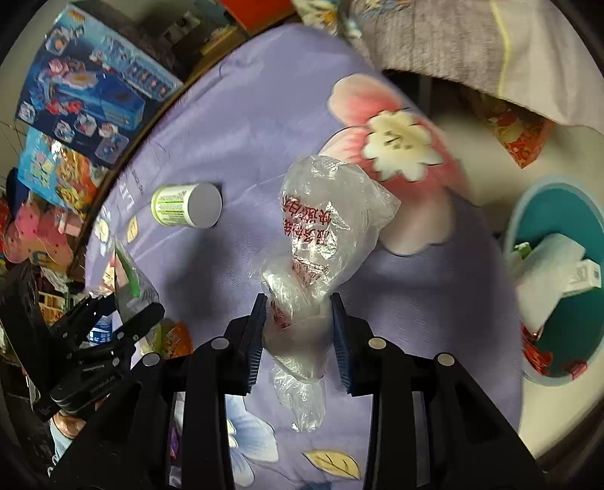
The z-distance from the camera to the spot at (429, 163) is 135 millimeters.
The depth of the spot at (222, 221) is 240 millimeters.
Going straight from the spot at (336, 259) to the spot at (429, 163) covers 104 millimeters.
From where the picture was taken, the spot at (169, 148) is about 338 millimeters away.
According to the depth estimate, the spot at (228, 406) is 179 millimeters from the camera.
